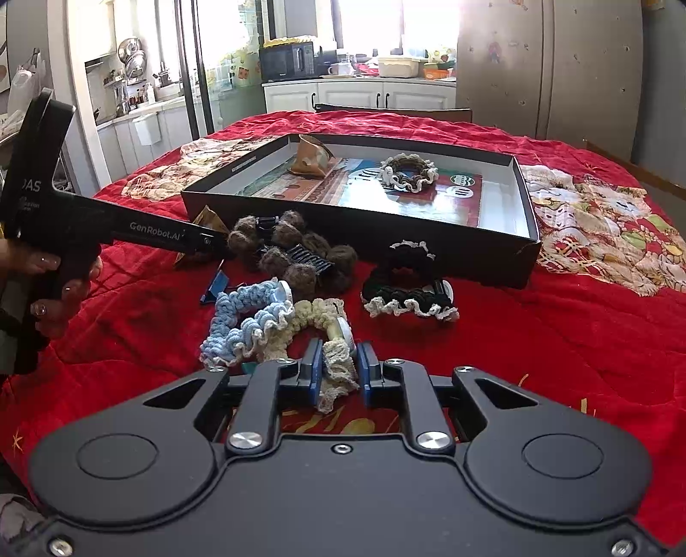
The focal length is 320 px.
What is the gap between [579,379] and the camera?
13.8cm

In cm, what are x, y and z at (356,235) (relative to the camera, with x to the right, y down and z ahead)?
(1.1, -2.5, 23.0)

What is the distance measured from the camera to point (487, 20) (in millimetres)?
946

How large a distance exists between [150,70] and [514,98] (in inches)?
152.37

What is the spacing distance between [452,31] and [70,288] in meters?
2.316

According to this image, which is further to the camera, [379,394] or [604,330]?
[604,330]

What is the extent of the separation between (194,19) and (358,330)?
2114mm

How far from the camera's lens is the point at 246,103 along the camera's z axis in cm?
206.5

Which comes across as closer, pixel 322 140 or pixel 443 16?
pixel 322 140

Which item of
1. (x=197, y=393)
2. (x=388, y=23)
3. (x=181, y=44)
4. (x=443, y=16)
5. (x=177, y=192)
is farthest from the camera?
(x=388, y=23)

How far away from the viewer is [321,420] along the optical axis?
5.44 inches

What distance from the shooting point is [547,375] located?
145mm

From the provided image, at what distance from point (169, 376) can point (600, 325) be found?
0.924ft

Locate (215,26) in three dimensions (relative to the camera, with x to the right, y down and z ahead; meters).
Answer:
(-0.854, -1.650, 1.570)

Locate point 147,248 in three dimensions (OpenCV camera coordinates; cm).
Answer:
(-19.4, -2.1, 27.8)

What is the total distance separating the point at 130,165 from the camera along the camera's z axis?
9.531 feet

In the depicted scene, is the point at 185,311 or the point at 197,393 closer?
the point at 197,393

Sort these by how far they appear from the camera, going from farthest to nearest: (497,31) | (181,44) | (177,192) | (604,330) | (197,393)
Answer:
(181,44) > (497,31) > (177,192) > (604,330) > (197,393)

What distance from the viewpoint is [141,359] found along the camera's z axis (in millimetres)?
170

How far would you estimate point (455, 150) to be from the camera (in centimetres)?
36.1

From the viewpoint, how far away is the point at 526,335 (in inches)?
6.71

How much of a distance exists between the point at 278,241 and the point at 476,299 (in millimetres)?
140

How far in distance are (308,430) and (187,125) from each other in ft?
8.865
